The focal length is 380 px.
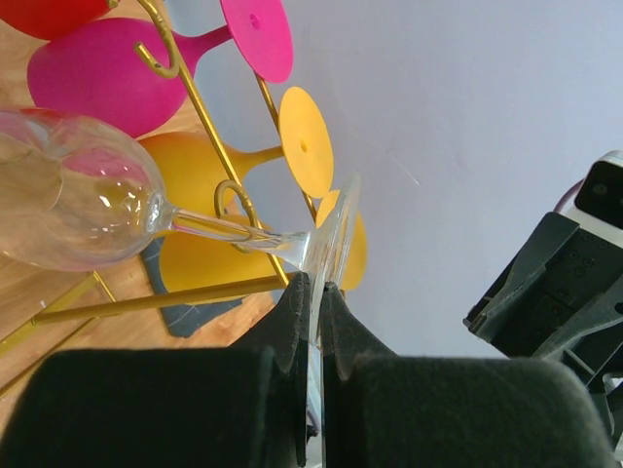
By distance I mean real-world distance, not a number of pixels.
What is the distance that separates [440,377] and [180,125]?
2.176 feet

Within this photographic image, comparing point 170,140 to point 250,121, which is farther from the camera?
point 250,121

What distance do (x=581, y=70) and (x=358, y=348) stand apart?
611 mm

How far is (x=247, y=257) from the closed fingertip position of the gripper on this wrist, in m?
0.16

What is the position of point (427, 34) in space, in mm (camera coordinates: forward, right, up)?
(559, 164, 300)

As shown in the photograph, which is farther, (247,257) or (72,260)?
(247,257)

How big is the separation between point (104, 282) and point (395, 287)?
496 mm

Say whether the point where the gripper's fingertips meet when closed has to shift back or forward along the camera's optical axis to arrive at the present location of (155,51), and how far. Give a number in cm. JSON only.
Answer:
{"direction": "forward", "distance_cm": 8.3}

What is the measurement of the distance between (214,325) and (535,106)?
1.960 feet

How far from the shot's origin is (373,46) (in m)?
0.59

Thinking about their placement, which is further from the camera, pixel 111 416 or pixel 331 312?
pixel 331 312

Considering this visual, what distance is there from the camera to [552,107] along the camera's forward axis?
54.0 cm

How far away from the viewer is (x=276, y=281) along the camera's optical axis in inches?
9.86

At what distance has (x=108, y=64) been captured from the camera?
9.09 inches

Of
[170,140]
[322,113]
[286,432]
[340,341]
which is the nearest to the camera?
[286,432]

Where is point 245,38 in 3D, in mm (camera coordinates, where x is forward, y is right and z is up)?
(202, -38, 106)

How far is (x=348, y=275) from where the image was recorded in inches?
11.05

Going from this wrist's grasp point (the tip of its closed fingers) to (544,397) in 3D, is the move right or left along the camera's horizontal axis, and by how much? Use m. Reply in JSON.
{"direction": "right", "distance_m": 0.020}

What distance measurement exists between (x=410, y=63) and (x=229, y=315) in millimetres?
507

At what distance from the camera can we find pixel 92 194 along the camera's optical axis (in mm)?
139

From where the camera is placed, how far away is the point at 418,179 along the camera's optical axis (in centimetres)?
64.5

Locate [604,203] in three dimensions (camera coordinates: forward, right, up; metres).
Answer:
(0.267, 0.203, 0.024)

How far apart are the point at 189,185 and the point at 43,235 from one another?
5.34 inches

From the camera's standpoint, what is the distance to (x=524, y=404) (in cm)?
3.2

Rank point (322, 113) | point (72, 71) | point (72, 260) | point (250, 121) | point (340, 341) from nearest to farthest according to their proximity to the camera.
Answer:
1. point (340, 341)
2. point (72, 260)
3. point (72, 71)
4. point (322, 113)
5. point (250, 121)

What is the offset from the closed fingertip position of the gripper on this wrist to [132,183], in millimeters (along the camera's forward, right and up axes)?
(0, -72, 40)

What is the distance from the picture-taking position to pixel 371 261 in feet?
2.41
